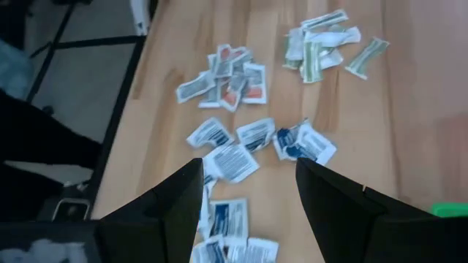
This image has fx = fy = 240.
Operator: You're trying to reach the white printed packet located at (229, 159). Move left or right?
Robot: Left
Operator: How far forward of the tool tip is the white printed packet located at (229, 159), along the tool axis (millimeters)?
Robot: Roughly 169 millimeters
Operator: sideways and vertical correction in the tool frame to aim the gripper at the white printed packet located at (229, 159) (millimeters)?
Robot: Left 13 millimeters / down 80 millimeters
